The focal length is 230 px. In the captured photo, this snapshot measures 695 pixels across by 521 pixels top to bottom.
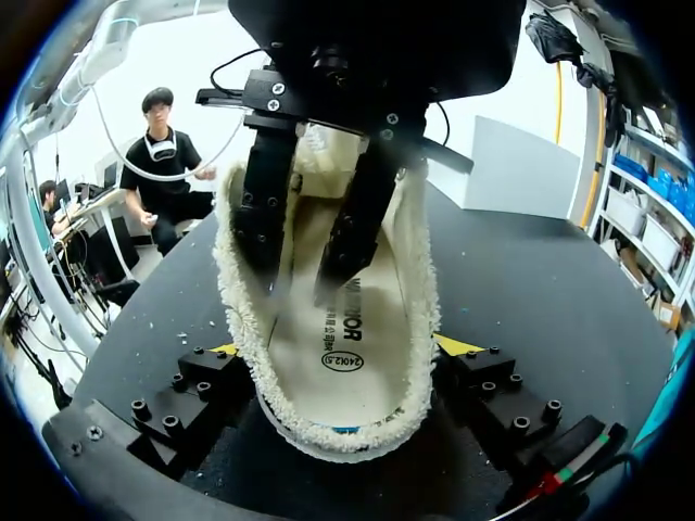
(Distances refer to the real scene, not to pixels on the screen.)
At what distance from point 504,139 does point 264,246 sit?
0.336 m

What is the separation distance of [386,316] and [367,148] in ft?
0.268

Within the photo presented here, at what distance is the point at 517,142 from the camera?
0.238 m

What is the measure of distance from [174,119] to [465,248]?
6.504 feet

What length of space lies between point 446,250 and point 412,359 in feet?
0.526

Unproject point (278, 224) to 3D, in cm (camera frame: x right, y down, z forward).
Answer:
(-3.2, -1.5, 10.1)

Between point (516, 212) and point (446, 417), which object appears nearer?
point (446, 417)

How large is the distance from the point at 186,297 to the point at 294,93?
170mm

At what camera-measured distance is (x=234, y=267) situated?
93mm

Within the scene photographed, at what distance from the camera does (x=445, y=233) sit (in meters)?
0.239

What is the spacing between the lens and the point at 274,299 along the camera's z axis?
0.116m

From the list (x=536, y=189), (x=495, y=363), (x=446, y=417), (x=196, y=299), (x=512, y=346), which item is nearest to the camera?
(x=495, y=363)

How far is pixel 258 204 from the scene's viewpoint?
9.5 cm

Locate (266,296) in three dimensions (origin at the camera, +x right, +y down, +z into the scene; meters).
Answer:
(-0.042, 0.020, 0.111)

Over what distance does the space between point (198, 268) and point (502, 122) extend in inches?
16.19

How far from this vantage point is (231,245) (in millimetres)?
97

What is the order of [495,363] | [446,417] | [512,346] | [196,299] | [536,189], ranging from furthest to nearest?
[536,189] → [196,299] → [512,346] → [446,417] → [495,363]

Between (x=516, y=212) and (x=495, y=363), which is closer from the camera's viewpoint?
(x=495, y=363)

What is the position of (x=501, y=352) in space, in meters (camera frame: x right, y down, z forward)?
(0.060, 0.037, 0.070)

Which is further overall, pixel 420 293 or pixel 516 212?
pixel 516 212

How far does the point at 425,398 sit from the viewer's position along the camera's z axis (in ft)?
0.205

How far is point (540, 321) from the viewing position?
126 millimetres

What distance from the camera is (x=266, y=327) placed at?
96mm
